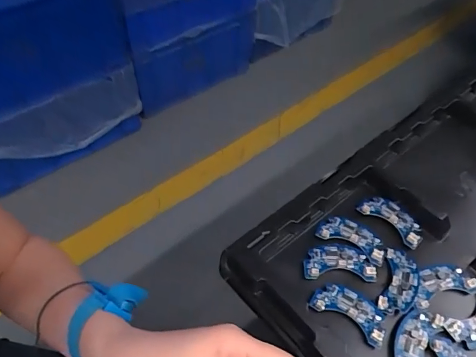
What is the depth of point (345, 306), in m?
0.338
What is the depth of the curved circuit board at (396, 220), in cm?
39.9
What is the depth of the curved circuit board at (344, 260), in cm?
36.8
